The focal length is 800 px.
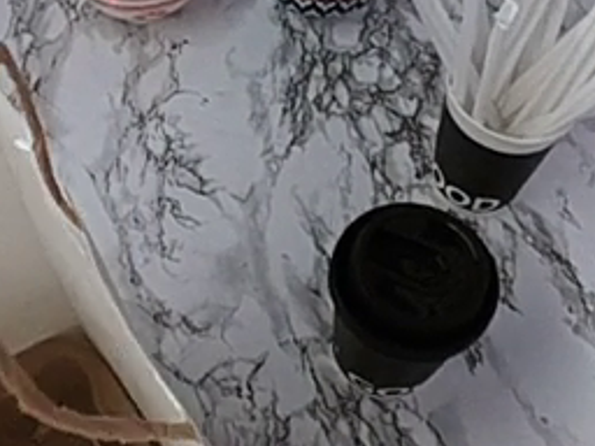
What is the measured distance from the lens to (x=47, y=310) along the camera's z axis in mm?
421

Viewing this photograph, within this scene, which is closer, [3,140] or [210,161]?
[3,140]

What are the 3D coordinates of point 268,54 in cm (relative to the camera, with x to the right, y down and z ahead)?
(-2.5, -13.3, 62.8)

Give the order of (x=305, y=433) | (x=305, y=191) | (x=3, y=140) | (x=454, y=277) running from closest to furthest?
(x=3, y=140)
(x=454, y=277)
(x=305, y=433)
(x=305, y=191)

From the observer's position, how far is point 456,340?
388 mm

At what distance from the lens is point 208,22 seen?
0.641m

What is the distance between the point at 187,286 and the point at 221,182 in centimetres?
8.4

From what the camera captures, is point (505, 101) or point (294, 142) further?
point (294, 142)

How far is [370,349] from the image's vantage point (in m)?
0.397

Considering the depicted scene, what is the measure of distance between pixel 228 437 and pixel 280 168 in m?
0.198

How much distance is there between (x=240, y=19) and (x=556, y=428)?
1.317 ft

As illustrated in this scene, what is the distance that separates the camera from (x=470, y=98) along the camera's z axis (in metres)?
0.477

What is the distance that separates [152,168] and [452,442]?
0.277m

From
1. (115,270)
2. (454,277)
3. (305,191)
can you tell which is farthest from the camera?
(305,191)

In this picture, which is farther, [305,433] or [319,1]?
[319,1]

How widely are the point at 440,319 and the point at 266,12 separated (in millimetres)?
360

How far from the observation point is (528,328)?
20.44 inches

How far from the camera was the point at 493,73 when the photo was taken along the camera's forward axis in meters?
0.473

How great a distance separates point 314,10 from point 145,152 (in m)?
0.169

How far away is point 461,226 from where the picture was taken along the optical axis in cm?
41.7

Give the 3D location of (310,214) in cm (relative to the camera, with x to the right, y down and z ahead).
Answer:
(0.9, -0.6, 55.4)

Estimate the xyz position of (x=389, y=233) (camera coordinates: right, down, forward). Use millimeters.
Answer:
(47, 5, 407)

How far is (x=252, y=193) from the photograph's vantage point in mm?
559
